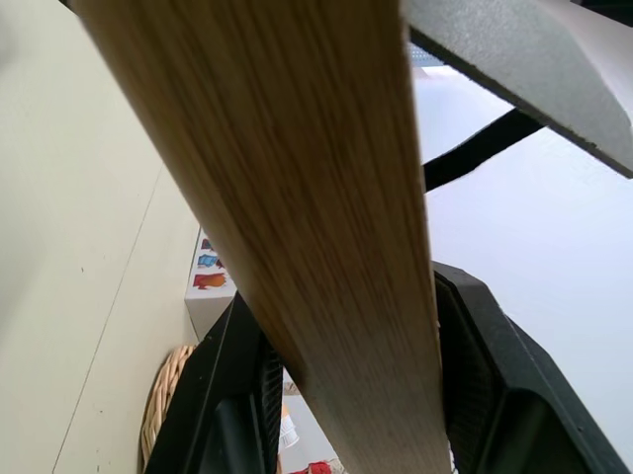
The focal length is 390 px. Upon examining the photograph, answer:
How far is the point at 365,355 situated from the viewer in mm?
62

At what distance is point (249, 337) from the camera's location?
0.065 metres

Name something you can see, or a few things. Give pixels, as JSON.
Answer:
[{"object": "wood rail", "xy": [297, 178]}]

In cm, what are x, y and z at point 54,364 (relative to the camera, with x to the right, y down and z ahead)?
(-15.4, 7.7, 23.1)

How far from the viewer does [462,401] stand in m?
0.065

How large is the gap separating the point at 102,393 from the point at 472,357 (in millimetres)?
297

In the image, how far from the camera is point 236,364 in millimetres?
61

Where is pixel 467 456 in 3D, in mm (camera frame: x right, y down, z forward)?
(26, 36, 63)

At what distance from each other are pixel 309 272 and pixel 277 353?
0.019 metres

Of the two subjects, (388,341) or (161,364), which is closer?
(388,341)

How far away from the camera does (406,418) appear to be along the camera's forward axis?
2.91 inches

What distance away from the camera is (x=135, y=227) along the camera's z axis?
14.05 inches

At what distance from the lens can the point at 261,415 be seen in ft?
0.199

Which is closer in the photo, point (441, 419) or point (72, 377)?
point (441, 419)

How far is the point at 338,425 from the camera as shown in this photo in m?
0.077

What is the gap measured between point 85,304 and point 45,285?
4.2cm

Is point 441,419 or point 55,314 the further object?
point 55,314
